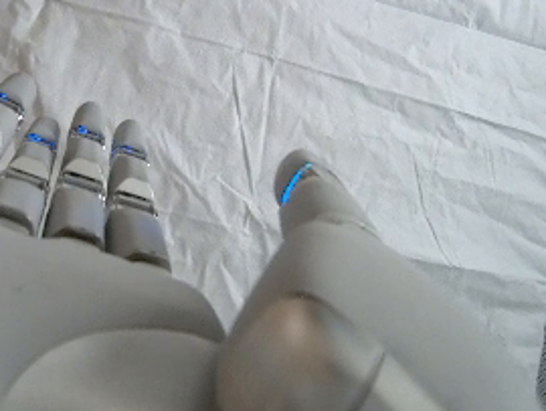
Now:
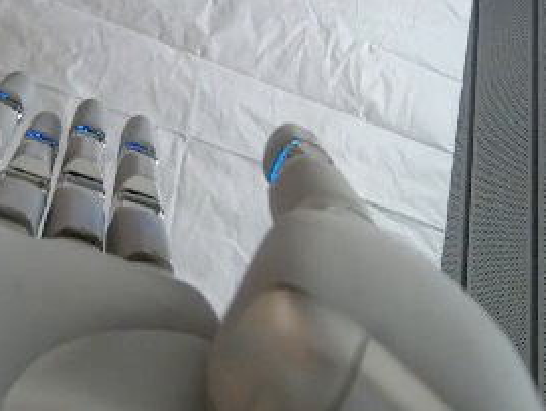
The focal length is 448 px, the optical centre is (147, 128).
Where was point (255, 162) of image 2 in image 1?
[351, 83]
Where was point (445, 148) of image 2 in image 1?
out of view
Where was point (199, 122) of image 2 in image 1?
[287, 44]
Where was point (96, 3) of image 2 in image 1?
out of view
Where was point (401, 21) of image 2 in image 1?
out of view
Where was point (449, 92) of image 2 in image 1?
out of view
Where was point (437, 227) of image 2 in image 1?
out of view
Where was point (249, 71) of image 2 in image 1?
out of view
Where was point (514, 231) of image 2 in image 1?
out of view
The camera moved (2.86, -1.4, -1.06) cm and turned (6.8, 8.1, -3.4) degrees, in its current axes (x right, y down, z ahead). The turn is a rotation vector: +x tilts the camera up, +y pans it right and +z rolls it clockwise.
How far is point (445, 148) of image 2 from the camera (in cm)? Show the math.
Match in image 1: out of view, so can't triangulate
Depth by eye ≈ 76.6 cm
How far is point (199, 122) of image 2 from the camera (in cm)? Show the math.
Match in image 1: (287, 44)
Lens distortion: small, but non-square pixels can throw off triangulation
Depth by eye ≈ 62.2 cm
